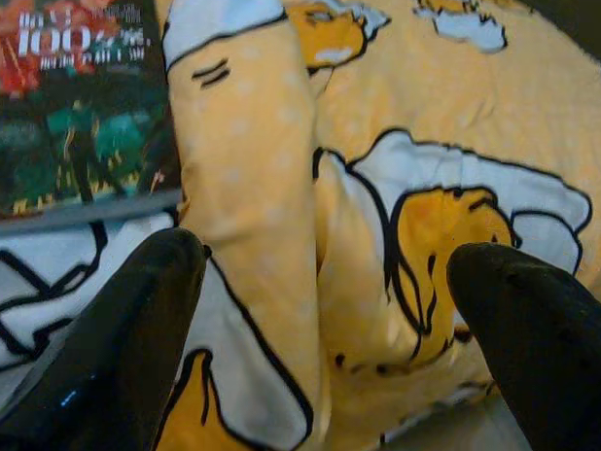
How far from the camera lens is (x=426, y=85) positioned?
36.6 cm

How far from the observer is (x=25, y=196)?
0.628 feet

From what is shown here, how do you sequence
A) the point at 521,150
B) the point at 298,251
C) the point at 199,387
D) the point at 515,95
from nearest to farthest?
the point at 298,251 < the point at 199,387 < the point at 521,150 < the point at 515,95

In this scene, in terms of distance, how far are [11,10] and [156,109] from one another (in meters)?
0.14

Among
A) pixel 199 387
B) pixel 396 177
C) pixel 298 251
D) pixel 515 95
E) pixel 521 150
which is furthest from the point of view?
pixel 515 95

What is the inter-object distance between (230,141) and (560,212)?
29.4 centimetres

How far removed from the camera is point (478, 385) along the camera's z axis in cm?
38.3

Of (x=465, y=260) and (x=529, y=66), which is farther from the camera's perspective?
(x=529, y=66)

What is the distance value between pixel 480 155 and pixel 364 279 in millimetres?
178

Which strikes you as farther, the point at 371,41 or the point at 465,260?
the point at 371,41

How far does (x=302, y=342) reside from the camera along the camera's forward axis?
207 mm

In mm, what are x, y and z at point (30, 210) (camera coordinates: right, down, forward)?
(-130, -7, 187)

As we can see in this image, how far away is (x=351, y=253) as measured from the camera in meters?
0.22

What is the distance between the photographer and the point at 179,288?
8.2 cm

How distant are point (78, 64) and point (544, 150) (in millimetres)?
384

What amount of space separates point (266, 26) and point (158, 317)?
0.23 m

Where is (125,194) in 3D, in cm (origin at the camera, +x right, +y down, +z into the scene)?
(-8.9, -1.6, 19.8)

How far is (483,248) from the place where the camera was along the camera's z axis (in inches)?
3.66

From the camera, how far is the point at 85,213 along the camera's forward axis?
19.8 centimetres

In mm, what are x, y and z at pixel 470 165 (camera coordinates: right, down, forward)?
(136, -48, 314)

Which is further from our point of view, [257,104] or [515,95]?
[515,95]

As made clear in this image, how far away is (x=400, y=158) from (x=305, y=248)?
127mm

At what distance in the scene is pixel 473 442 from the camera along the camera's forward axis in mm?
764
